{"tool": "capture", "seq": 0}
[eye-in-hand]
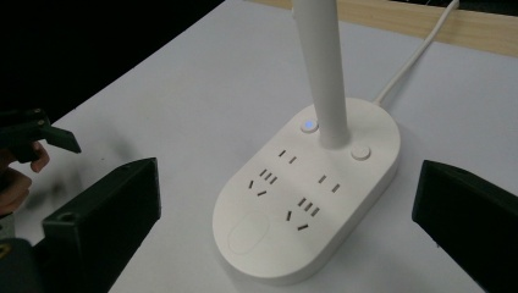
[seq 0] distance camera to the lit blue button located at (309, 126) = 24 cm
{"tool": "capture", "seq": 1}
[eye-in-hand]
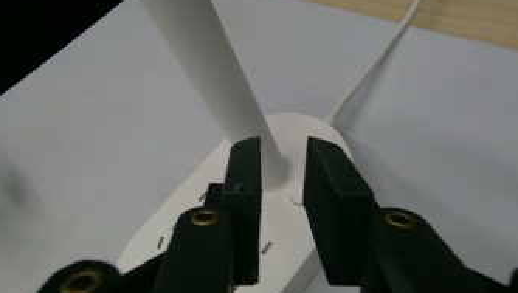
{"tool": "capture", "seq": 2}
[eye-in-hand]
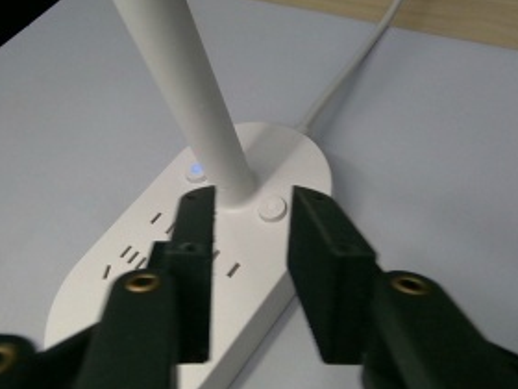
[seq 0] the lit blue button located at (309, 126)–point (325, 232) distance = 10 cm
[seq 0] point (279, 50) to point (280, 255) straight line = 29 cm
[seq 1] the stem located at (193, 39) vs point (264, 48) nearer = The stem located at (193, 39)
